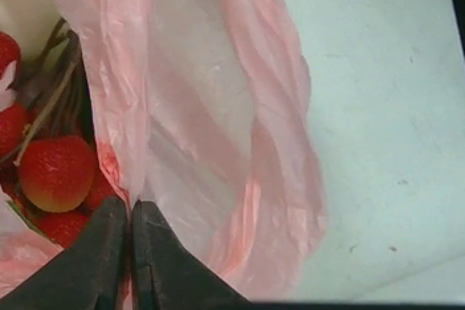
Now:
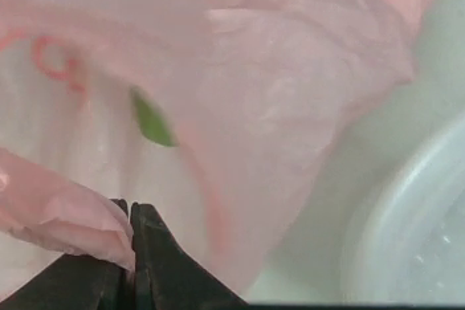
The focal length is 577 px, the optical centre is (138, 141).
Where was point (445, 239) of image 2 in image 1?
out of view
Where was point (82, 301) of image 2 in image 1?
on the gripper
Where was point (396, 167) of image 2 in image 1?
out of view
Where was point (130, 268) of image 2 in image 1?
on the gripper
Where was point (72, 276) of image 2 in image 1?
on the gripper
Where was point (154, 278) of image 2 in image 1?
on the gripper
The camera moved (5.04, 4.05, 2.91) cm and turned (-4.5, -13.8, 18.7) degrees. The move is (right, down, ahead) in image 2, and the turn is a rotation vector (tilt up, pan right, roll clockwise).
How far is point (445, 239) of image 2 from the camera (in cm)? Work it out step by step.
Same point in image 1: out of view, so can't triangulate
Depth by eye: about 30.9 cm
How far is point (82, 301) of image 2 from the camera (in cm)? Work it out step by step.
Same point in image 1: it moves with the camera, so can't triangulate
Depth by eye: about 8.1 cm
